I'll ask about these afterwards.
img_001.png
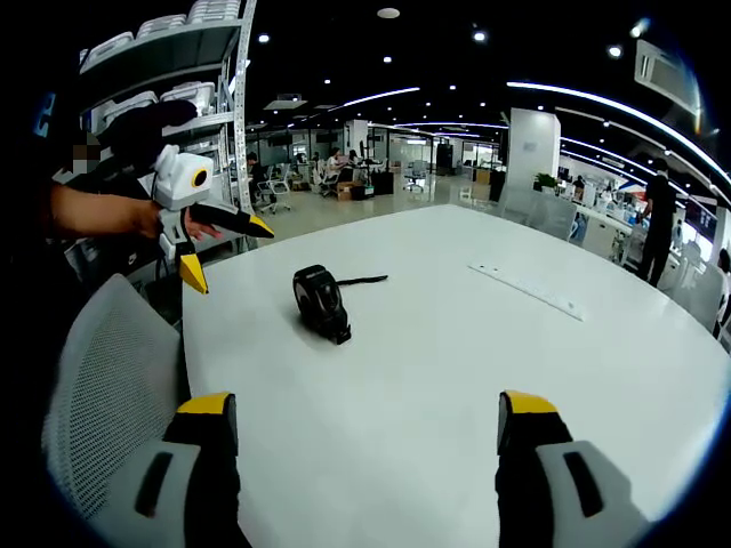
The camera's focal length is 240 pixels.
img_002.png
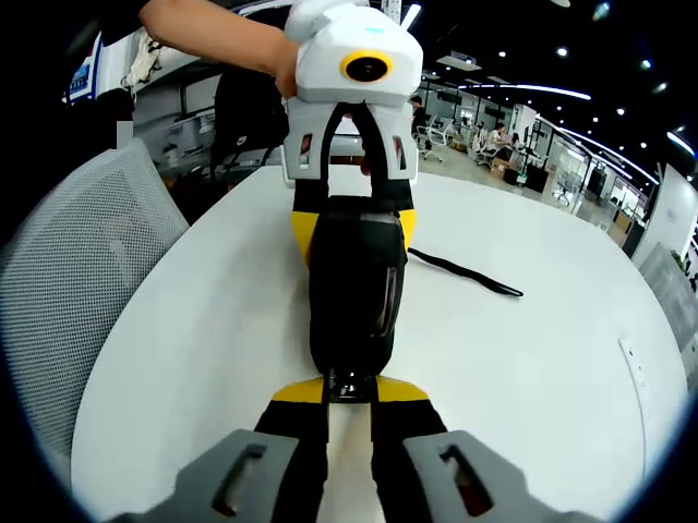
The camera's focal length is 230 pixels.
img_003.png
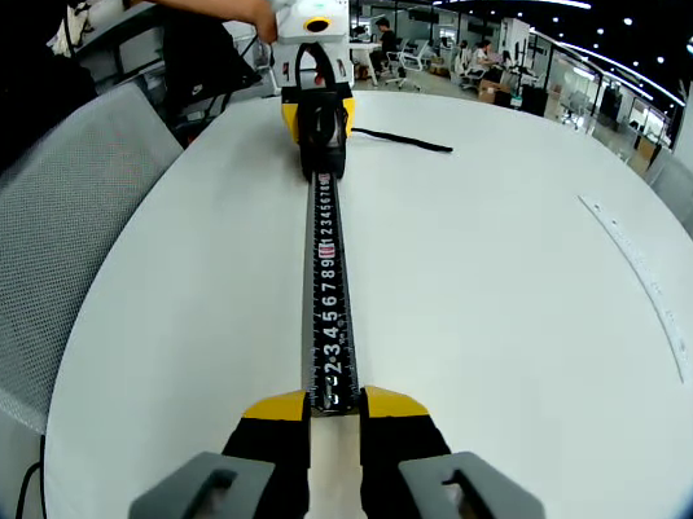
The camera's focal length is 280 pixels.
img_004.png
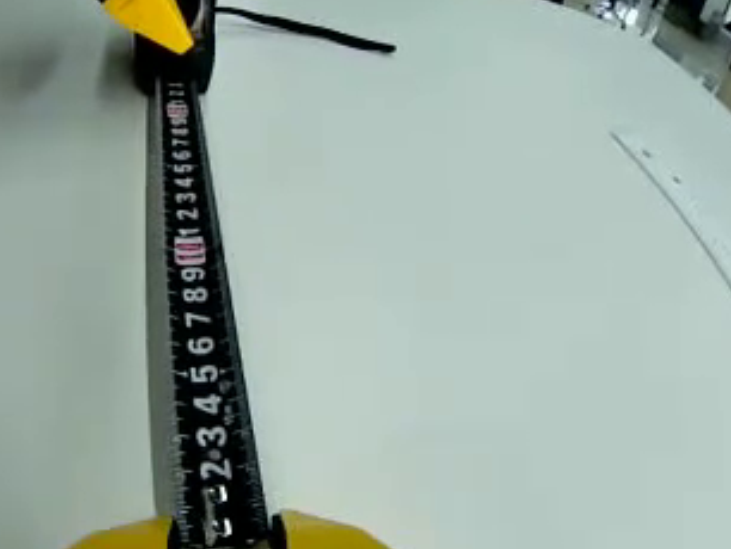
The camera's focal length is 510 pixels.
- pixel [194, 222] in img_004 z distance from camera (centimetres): 17.8
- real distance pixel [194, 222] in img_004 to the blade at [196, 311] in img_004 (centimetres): 4.1
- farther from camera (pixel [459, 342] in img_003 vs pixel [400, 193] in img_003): pixel [400, 193] in img_003
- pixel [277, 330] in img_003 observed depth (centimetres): 15.6
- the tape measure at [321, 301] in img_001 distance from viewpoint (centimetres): 30.5
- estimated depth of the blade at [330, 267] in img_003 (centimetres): 17.2
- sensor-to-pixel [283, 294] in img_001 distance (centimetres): 42.1
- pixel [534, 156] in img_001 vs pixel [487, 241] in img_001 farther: pixel [534, 156] in img_001
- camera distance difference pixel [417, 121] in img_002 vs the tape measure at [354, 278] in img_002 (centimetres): 371.3
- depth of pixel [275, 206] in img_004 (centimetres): 21.7
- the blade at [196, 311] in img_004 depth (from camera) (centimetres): 15.3
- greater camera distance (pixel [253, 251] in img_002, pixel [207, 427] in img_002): pixel [253, 251] in img_002
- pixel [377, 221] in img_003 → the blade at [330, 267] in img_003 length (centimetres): 7.2
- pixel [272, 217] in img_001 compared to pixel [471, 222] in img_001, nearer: pixel [471, 222] in img_001
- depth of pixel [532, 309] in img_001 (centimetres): 37.3
